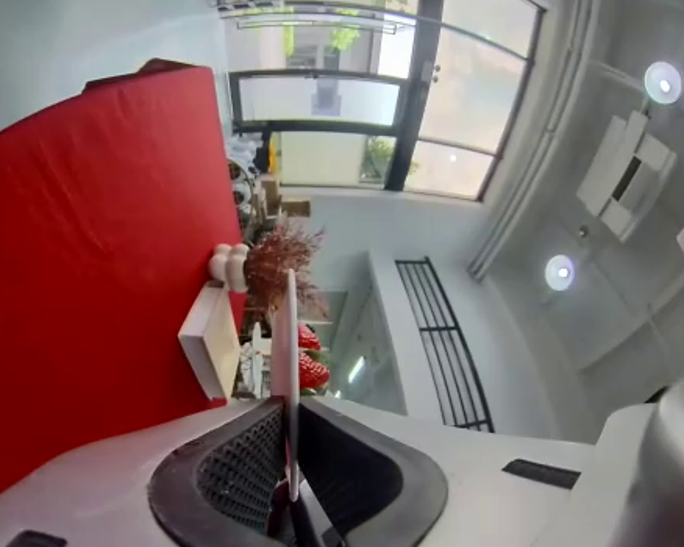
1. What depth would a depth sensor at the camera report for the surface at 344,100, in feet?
About 9.6 feet
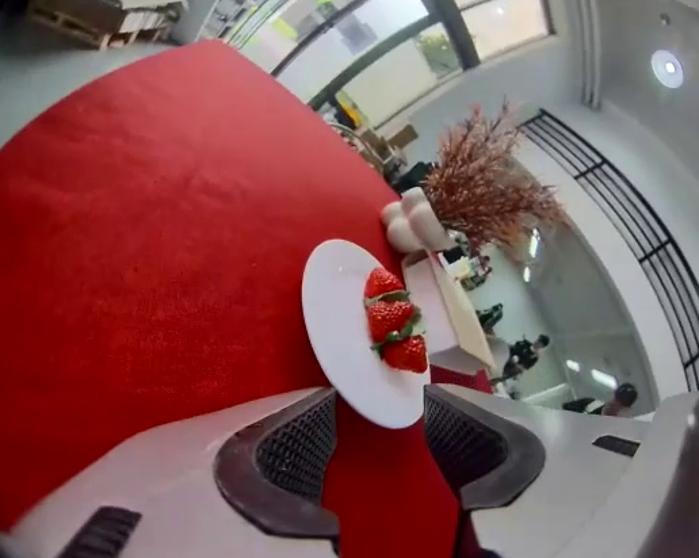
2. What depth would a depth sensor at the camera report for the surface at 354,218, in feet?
About 0.8 feet
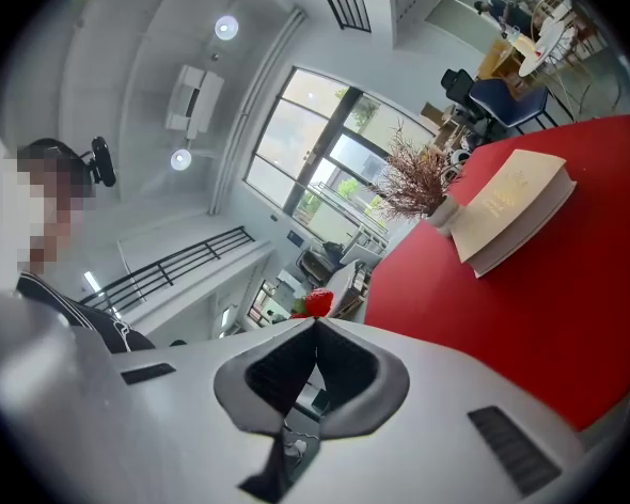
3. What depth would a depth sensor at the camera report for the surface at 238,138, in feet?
About 11.3 feet
